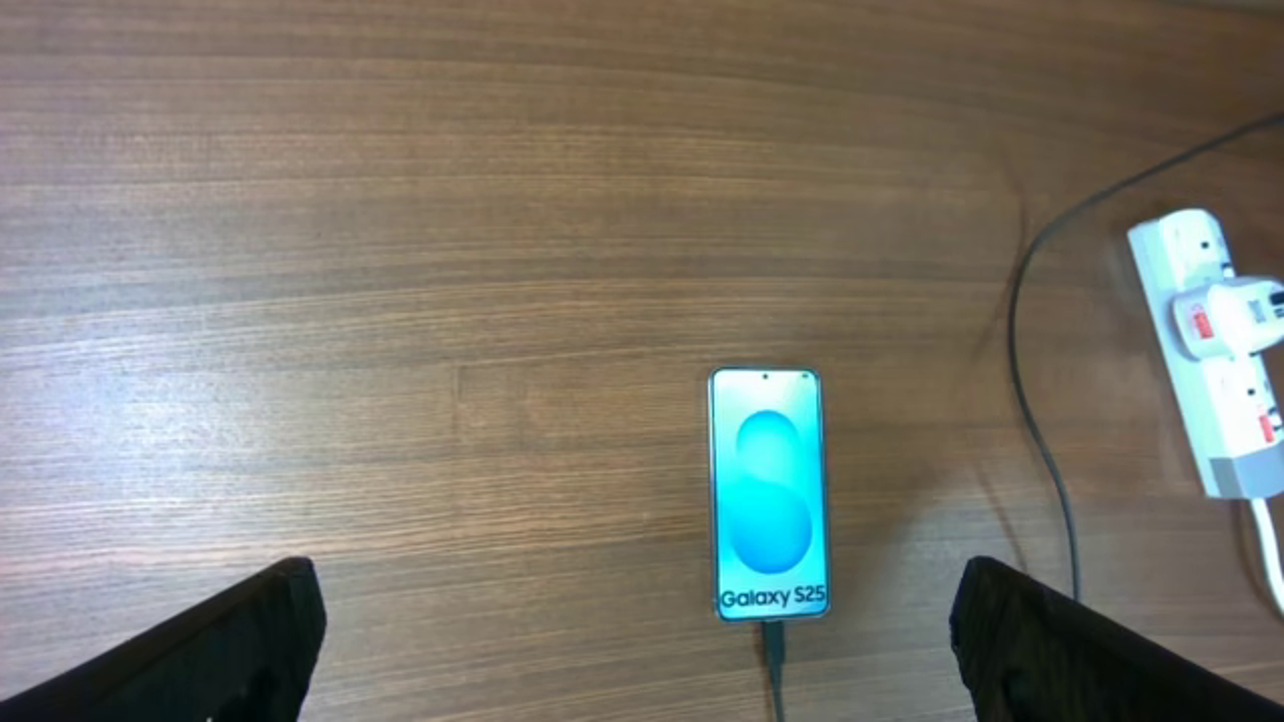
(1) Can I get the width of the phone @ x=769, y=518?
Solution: 7.0 centimeters.
